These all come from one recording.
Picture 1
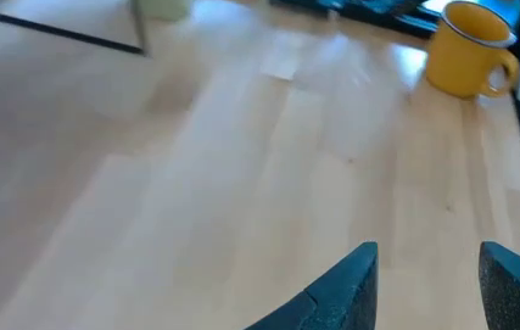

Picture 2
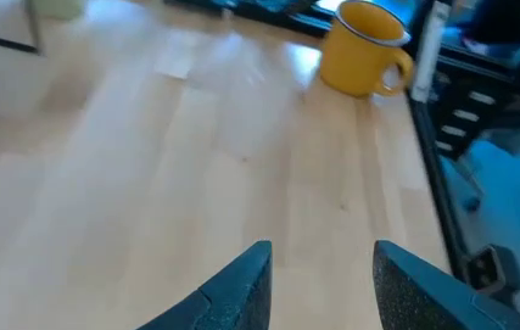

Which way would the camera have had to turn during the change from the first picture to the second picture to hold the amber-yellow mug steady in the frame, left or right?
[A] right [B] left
B
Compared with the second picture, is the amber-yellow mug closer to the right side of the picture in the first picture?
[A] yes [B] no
A
